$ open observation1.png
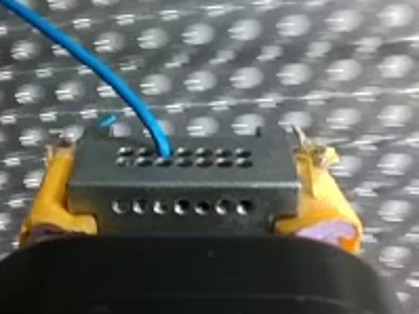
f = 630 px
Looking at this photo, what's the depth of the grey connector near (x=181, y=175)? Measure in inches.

4.8

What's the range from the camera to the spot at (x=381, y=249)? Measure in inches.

10.7

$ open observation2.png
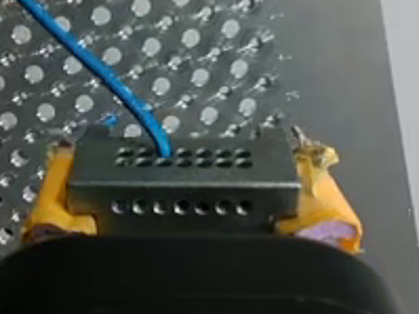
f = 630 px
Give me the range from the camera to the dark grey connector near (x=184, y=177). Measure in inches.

4.7

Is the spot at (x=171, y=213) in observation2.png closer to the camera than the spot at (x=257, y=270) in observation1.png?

No.

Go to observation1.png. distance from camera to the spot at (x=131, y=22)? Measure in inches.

10.6

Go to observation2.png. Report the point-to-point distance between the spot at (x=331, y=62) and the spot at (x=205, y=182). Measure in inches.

8.2

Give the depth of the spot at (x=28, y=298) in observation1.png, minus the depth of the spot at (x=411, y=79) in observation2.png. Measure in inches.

-9.8

